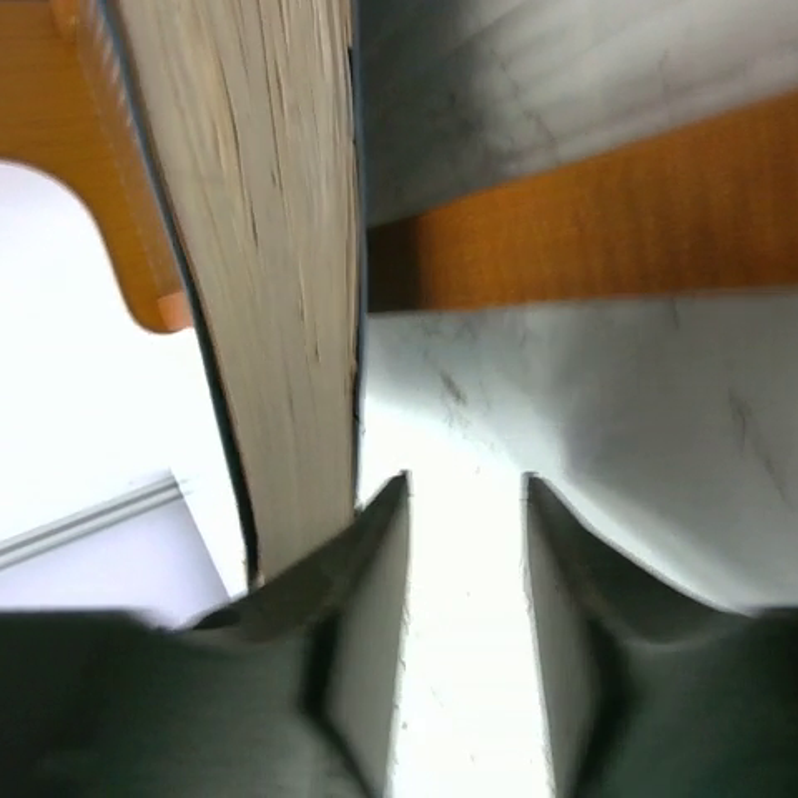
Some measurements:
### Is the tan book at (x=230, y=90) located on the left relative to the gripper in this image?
Yes.

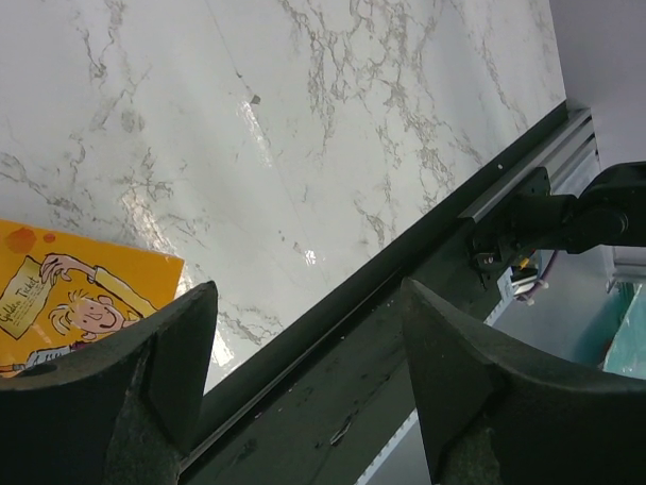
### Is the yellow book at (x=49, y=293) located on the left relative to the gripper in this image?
Yes.

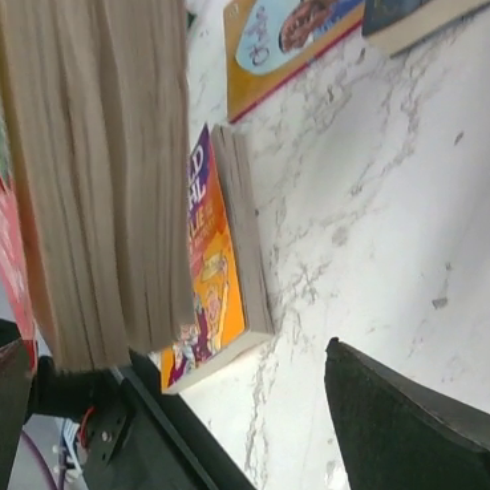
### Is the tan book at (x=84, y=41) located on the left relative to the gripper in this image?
Yes.

